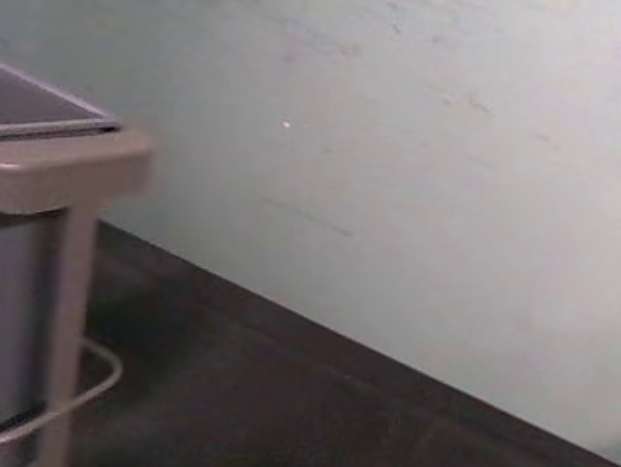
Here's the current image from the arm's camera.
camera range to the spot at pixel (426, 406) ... 39 centimeters.
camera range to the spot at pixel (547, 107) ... 65 centimeters.
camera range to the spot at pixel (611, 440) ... 71 centimeters.
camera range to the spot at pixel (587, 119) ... 63 centimeters.
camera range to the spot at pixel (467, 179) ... 70 centimeters.
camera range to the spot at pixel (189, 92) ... 83 centimeters.
